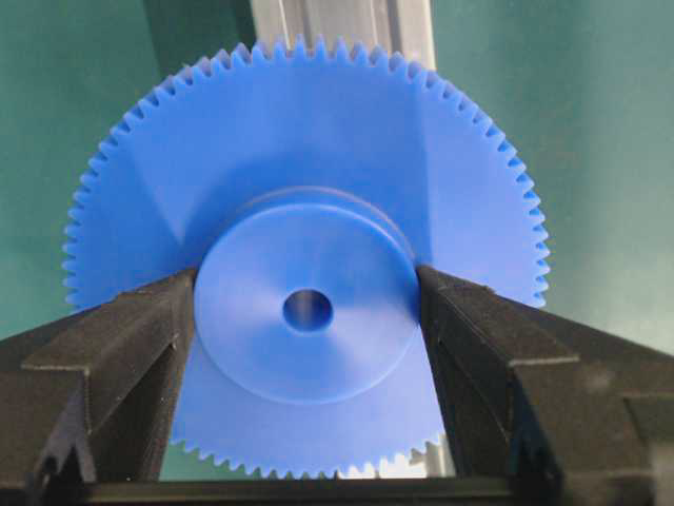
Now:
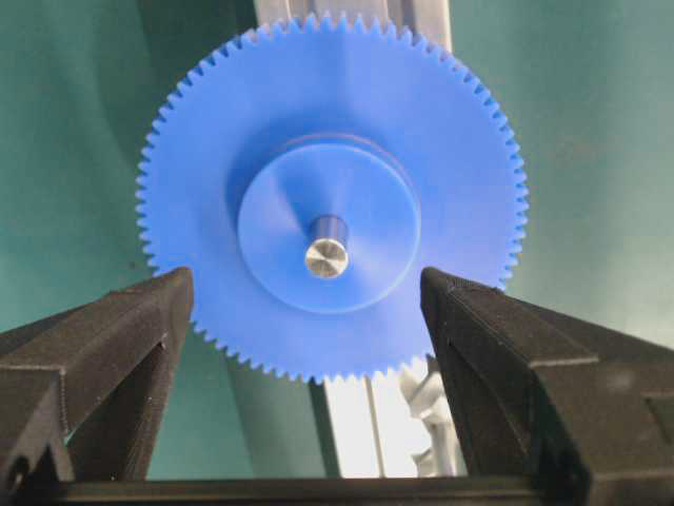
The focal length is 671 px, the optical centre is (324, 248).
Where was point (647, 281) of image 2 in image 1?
[630, 283]
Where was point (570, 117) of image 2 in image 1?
[550, 122]
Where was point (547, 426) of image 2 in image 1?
on the gripper
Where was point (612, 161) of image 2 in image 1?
[592, 165]
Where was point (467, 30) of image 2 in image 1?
[449, 39]
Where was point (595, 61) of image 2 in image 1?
[572, 69]
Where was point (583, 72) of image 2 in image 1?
[562, 79]
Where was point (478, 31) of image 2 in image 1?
[460, 40]
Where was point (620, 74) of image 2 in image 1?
[597, 81]
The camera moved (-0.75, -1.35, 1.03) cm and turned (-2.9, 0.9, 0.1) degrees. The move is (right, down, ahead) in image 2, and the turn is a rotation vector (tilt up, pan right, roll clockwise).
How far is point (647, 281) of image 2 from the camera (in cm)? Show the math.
Match in image 1: (630, 283)
Lens distortion: small
Without the rotation = (630, 283) rotated by (2.9, -0.9, -0.1) degrees = (617, 248)
Shift in y = 248 - 281 = -33 px
Pixels from centre = 248 - 248 = 0 px
Depth = (focal length * move down - pixels from centre * move ahead) / shift = (671 * (-1.35) - 0 * 1.03) / (-33) = (-905.85 - 0) / (-33) = -905.85 / (-33) = 27.4 cm
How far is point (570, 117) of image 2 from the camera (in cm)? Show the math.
Match in image 1: (550, 122)
Lens distortion: small
Without the rotation = (550, 122) rotated by (2.9, -0.9, -0.1) degrees = (540, 87)
Shift in x = 540 - 570 = -30 px
Pixels from centre = 540 - 324 = 216 px
Depth = (focal length * move right - pixels from centre * move ahead) / shift = (671 * (-0.75) - 216 * 1.03) / (-30) = (-503.25 - 222.48) / (-30) = -725.73 / (-30) = 24.2 cm
